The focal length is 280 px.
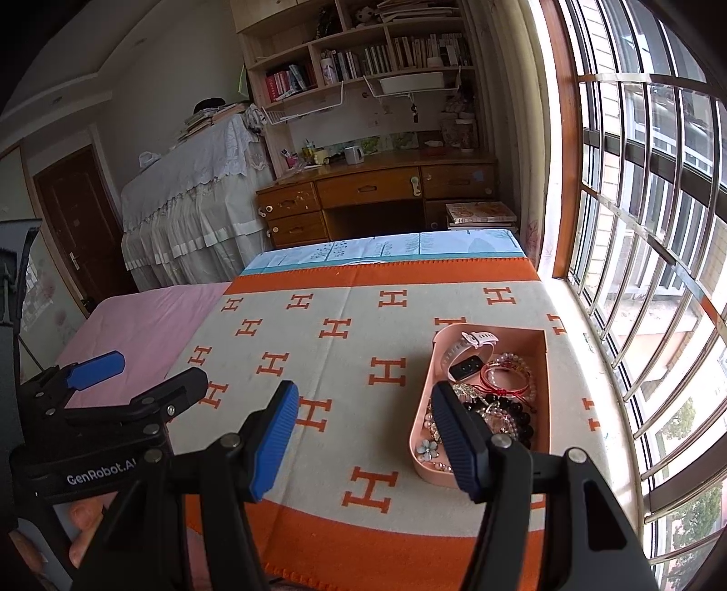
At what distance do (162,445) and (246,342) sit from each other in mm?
392

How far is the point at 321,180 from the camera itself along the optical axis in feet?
3.946

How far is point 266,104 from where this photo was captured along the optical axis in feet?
3.904

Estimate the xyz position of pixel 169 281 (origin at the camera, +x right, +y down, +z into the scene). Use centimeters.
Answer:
(-142.1, -23.4, 166.0)

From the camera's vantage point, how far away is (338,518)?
213 millimetres

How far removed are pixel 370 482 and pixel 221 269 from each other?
5.365ft

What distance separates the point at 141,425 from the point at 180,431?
1.075 ft

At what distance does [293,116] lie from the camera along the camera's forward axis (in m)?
1.200

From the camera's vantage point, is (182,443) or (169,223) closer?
(182,443)

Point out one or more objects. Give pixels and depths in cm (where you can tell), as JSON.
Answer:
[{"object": "dark beaded bracelet", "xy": [514, 416]}, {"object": "pink tray", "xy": [543, 387], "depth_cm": 23.6}, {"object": "white-strapped watch", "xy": [468, 355]}, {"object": "orange-and-cream blanket", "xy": [346, 364], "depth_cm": 36.9}]

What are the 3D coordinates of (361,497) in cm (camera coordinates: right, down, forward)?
(-0.2, 17.9, 22.9)

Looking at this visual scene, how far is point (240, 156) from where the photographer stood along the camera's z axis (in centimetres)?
125.6

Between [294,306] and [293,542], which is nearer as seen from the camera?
[293,542]

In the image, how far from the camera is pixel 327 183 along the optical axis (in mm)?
1208

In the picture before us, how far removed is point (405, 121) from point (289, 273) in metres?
1.361

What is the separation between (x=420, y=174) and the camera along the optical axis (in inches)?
42.79

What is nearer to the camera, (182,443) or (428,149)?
(182,443)

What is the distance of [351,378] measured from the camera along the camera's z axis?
348 mm
